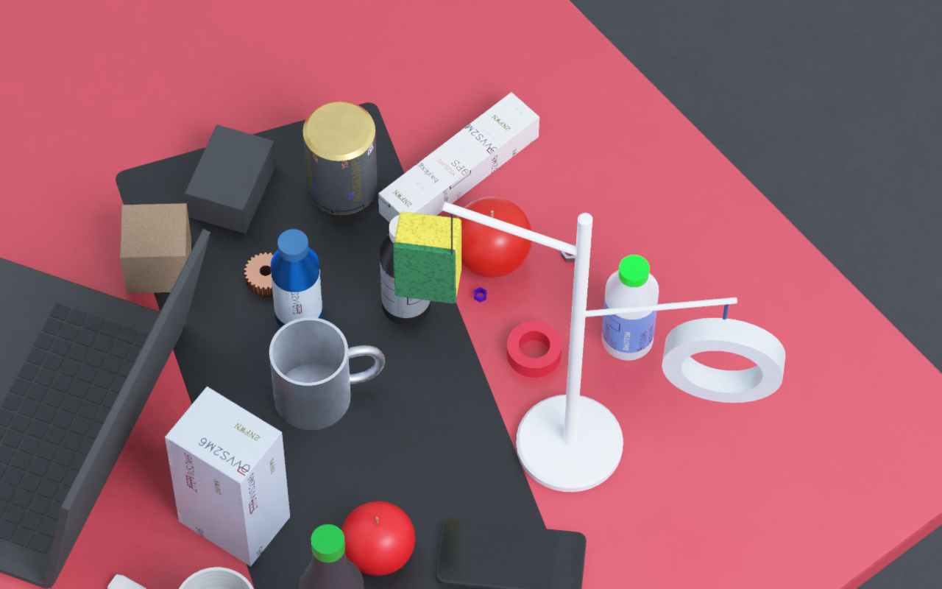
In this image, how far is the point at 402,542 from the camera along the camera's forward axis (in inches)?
115.82

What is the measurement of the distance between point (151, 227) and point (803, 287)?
67.3cm

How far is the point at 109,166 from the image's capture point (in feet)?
10.600

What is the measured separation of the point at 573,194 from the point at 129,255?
1.558 feet

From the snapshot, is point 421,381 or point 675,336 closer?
point 675,336

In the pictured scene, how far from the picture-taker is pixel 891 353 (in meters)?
3.118

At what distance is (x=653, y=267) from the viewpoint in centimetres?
317.0

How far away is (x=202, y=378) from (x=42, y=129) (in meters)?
0.356

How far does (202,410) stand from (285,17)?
24.26 inches

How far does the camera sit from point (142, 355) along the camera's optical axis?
287.5 cm

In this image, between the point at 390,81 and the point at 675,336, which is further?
the point at 390,81

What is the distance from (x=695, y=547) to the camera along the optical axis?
3.002 m

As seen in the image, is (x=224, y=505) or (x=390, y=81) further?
(x=390, y=81)

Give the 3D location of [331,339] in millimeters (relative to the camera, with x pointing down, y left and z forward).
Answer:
(44, 139, 3047)

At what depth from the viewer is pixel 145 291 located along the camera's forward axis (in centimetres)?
314.8

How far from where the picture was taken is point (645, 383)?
309.8 cm

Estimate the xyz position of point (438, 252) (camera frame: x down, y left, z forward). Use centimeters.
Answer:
(-3.8, 2.9, 278.0)

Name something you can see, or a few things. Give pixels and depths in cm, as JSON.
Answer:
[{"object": "mug", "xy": [315, 372], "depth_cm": 309.7}]
